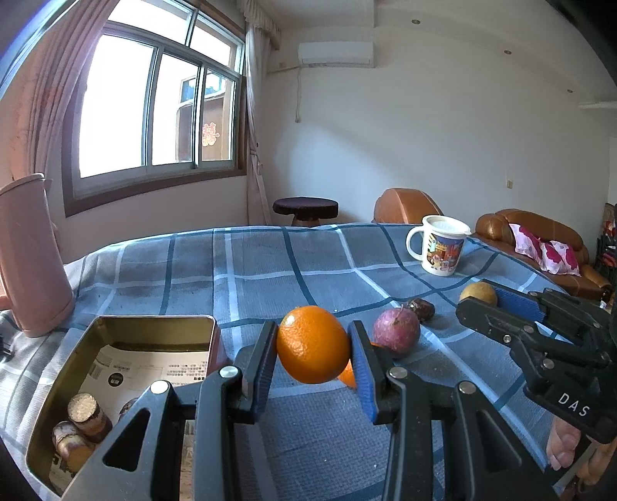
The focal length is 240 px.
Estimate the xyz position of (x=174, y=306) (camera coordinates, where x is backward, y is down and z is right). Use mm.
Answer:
(-282, 56, -185)

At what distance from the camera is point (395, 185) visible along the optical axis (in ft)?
7.576

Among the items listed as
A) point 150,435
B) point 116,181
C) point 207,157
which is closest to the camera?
point 150,435

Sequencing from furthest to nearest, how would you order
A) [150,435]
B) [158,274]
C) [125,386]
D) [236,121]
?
[236,121] > [158,274] > [125,386] > [150,435]

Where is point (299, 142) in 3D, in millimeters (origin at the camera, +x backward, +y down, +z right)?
(-2339, -1339, -122)

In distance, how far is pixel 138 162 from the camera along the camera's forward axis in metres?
1.059

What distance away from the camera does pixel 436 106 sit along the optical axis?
6.011 ft

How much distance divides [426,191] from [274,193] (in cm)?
169.5

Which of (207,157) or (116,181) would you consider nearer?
(116,181)

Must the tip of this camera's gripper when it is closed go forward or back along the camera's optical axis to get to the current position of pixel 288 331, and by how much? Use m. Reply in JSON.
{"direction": "back", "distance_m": 0.024}

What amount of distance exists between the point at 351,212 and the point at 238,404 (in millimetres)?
2592

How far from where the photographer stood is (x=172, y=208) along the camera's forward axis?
4.420ft

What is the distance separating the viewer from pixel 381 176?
230.9 cm

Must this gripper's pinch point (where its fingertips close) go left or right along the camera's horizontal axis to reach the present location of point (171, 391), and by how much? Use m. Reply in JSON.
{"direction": "left", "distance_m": 0.048}

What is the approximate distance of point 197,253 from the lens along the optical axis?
1.187ft

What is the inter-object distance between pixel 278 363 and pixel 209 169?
192.2 centimetres

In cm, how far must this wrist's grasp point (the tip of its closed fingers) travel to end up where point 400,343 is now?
11.5

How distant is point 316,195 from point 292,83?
1369 millimetres

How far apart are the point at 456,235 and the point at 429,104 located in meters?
2.441

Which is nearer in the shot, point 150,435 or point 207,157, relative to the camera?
point 150,435

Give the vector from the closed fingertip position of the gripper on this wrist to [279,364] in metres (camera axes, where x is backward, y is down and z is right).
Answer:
(-0.078, 0.059, -0.029)

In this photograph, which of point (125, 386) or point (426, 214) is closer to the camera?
point (125, 386)

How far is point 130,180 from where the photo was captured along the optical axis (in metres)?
0.981

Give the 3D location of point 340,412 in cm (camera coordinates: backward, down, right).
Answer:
(-16.4, 11.8, 2.4)

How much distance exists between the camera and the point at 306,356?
9.9 centimetres

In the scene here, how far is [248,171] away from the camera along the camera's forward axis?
227.2cm

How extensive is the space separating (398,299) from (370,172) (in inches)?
90.74
